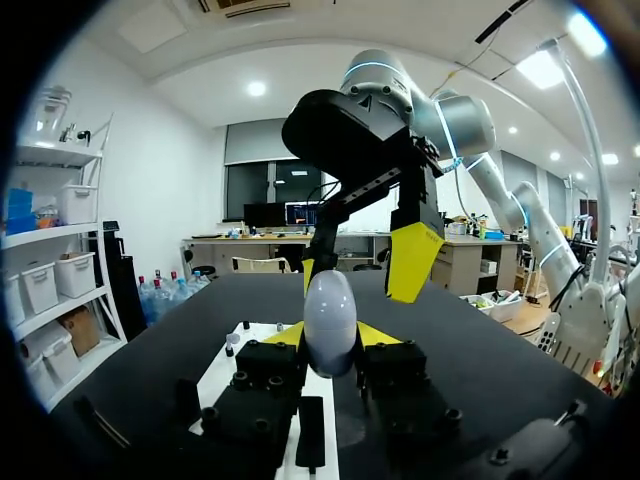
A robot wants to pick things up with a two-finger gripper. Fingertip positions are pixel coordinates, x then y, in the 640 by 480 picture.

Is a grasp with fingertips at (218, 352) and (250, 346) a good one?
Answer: Yes

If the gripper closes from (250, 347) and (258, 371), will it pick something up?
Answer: No

